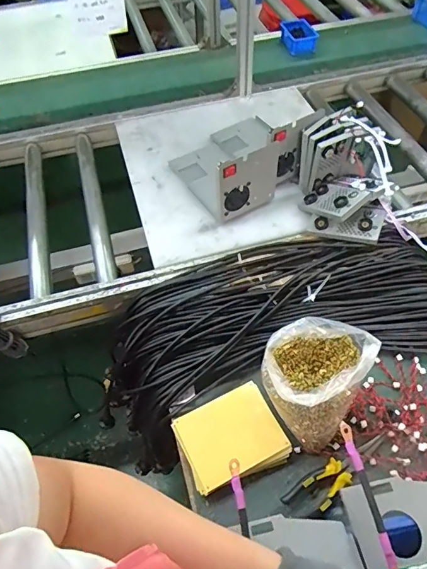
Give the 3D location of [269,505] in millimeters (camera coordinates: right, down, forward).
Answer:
(86, 343, 648)

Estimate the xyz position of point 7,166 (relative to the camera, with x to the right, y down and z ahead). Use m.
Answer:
(-0.609, -0.349, 1.246)

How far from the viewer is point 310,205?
98.7 centimetres

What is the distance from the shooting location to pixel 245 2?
1.13 m

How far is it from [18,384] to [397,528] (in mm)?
1404

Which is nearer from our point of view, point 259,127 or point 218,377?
point 218,377

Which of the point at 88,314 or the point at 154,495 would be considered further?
the point at 88,314

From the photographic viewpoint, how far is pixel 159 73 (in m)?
1.36

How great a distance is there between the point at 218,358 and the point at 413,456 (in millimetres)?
354

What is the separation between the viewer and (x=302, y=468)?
0.68 meters

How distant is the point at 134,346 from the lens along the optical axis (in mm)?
820

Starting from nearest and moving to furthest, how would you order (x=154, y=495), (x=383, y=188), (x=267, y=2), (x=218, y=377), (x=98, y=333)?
(x=154, y=495) < (x=218, y=377) < (x=383, y=188) < (x=98, y=333) < (x=267, y=2)

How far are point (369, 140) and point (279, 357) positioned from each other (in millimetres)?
567

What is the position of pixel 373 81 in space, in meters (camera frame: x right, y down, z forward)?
(0.536, -0.679, 1.400)

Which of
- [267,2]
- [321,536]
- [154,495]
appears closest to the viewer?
[154,495]

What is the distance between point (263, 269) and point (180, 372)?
287 mm

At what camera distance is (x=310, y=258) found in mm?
915

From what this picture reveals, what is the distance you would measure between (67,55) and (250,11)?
726mm

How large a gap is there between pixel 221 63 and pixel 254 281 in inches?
33.91

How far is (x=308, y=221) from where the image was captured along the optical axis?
38.53 inches

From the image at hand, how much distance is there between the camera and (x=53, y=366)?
5.190 feet

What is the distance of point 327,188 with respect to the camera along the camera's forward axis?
0.99 m

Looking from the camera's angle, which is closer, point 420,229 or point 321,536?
point 321,536
